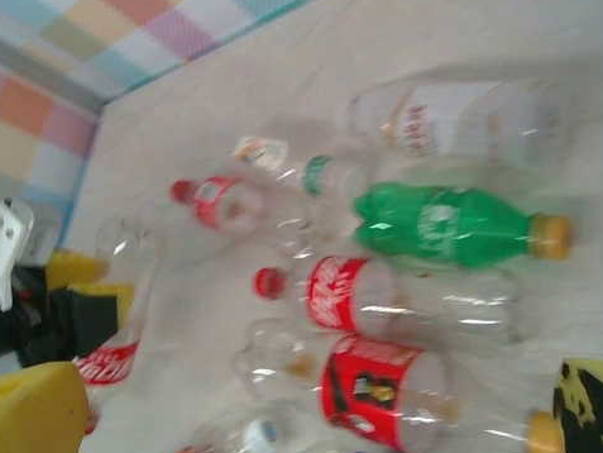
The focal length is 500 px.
Question: If the items were listed from top to bottom as they appear in the image, would the white-capped bottle @ column 513, row 124 come after the red cap @ column 269, row 280?
Answer: no

Question: A list of the two items meant to run from right to left was accidentally written left to right. Which item heads that mistaken list, the red cap @ column 269, row 280 or the white-capped bottle @ column 513, row 124?
Answer: the red cap

Question: If this photo were rotated a full 360 degrees, would the white-capped bottle @ column 513, row 124 end up to the right or left of the red cap @ column 269, row 280?
Answer: right

